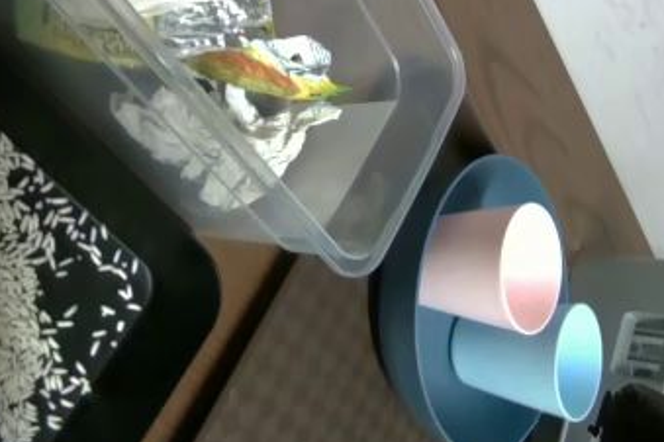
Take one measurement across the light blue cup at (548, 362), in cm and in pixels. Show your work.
Physical size ≈ 10.4 cm
Endpoints: (451, 362), (602, 362)
Size in pixels = 602 - 451 = 151 px
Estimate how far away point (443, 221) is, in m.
0.399
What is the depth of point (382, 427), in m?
0.411
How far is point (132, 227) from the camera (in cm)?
28.3
